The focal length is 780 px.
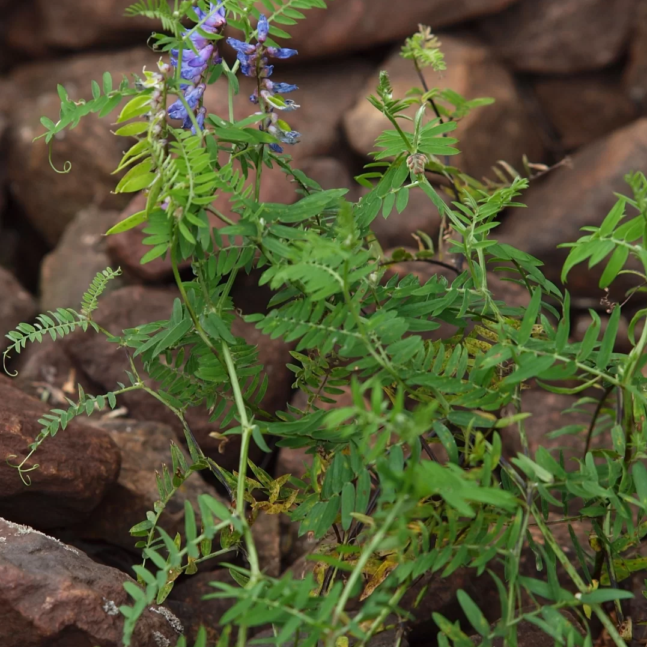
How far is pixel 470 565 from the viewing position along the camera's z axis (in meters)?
1.16

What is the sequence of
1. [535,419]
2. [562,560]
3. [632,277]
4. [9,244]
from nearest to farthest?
[562,560] < [535,419] < [632,277] < [9,244]

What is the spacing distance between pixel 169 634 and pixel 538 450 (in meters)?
0.83

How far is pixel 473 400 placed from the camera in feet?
4.06

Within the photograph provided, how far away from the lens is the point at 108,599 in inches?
57.7

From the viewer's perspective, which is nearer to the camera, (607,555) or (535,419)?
(607,555)

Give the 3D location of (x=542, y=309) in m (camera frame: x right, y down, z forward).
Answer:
(0.72, -0.05, 2.57)

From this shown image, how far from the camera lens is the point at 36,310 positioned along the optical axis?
2800 mm

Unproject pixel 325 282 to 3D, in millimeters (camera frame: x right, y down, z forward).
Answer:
(3, -59, 1138)

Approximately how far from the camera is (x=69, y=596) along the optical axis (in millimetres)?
1433

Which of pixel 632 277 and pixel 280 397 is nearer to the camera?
pixel 280 397

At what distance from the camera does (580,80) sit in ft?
11.8

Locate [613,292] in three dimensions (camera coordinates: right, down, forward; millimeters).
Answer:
(1117, -118, 3008)

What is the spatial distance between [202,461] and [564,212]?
7.05ft

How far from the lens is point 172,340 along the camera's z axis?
1372 mm

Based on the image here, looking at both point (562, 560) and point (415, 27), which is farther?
point (415, 27)

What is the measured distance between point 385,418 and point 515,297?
65.6 inches

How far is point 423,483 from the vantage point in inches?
38.6

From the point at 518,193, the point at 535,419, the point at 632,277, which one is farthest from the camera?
the point at 632,277

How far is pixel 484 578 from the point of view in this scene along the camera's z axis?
1.83 m

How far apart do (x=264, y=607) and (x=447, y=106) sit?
240 centimetres

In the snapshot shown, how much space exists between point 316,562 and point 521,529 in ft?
2.14

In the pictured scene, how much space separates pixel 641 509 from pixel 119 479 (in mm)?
1226
